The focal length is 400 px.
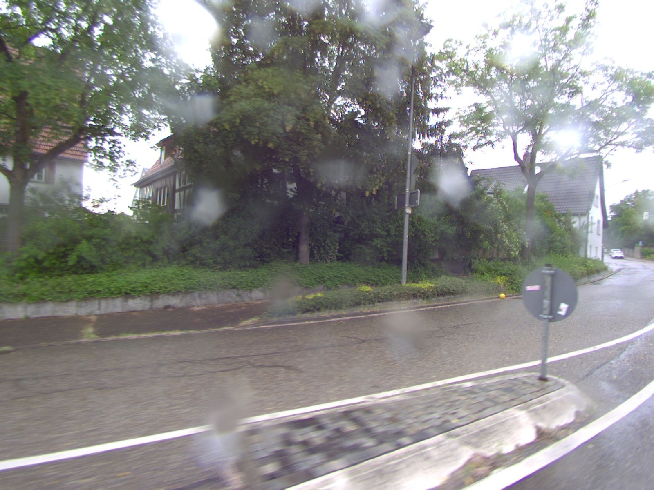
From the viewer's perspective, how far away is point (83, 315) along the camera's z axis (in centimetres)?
947

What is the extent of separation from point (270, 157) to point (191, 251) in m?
3.93

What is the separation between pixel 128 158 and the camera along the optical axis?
1336 cm

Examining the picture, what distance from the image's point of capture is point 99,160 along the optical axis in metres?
13.1

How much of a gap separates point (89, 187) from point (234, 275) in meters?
4.56

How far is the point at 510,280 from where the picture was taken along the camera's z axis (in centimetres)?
1554

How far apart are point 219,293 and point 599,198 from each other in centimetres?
3830

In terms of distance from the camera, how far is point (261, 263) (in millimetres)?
13319

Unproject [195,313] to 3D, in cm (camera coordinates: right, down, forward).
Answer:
(-323, 162, 982)

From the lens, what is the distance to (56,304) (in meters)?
9.45

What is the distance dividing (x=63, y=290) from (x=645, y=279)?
25.8 meters

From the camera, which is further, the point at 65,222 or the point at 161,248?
the point at 161,248

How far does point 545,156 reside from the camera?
17.6m

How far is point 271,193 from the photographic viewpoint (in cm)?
1262

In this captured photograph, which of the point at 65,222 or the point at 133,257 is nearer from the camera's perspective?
the point at 65,222

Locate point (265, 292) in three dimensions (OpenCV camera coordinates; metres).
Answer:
(-1.87, 1.41, 12.26)

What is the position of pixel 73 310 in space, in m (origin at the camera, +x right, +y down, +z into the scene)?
(-6.10, 1.53, 9.64)

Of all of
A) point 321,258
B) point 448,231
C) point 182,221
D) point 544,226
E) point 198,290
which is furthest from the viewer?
point 544,226

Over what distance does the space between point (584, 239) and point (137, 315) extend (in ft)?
114

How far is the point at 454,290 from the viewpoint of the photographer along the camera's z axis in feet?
43.7

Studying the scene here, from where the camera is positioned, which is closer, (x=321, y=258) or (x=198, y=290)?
(x=198, y=290)

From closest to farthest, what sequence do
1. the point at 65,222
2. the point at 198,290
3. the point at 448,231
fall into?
the point at 65,222
the point at 198,290
the point at 448,231

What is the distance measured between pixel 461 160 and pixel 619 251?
77604 millimetres
